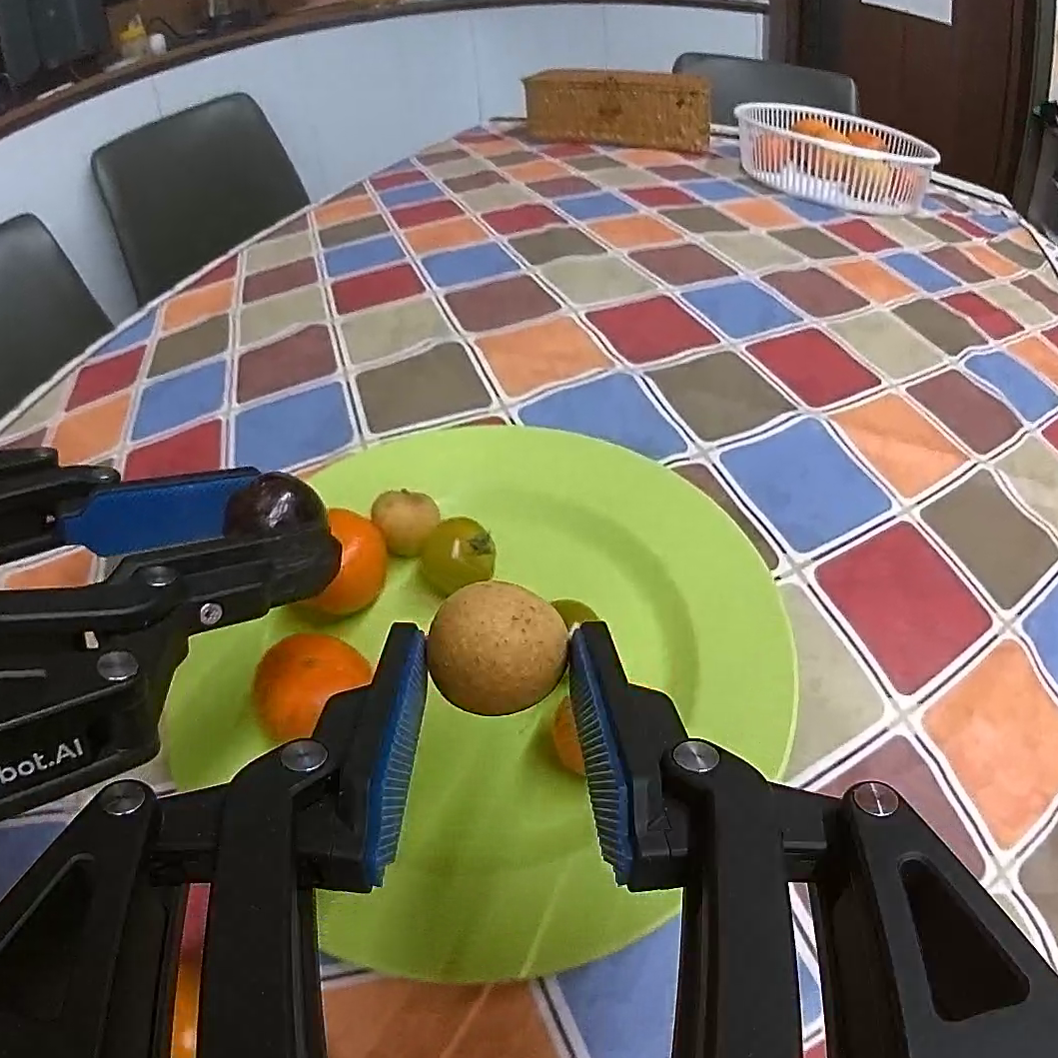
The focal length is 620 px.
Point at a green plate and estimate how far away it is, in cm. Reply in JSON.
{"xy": [497, 887], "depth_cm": 14.5}
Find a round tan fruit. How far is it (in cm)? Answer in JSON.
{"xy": [497, 643], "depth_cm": 11.4}
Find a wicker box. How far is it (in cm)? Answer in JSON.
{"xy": [663, 112], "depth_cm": 68.2}
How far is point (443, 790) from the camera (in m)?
0.175
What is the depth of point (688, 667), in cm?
19.3
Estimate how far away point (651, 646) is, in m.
0.205
